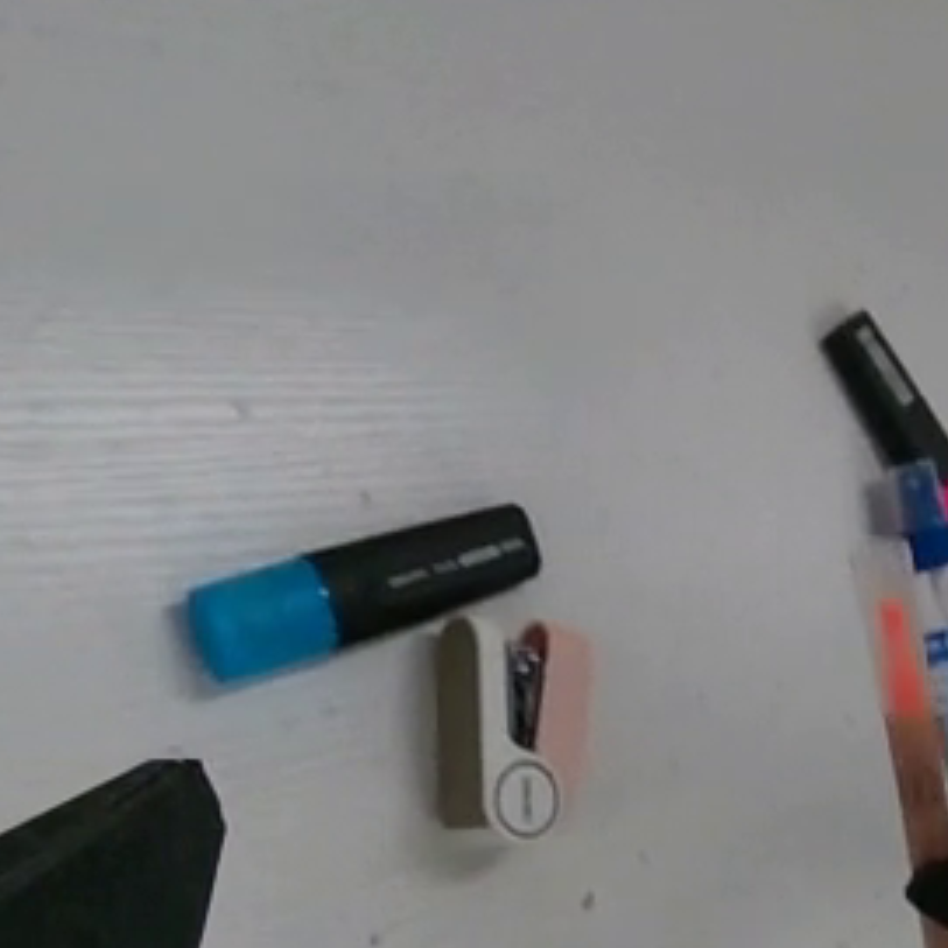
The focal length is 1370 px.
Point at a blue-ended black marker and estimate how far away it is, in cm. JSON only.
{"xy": [281, 617], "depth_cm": 34.8}
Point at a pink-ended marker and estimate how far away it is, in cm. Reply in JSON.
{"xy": [893, 411], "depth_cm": 51.3}
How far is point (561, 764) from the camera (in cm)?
38.6
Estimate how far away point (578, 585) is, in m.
0.427
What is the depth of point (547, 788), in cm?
37.8
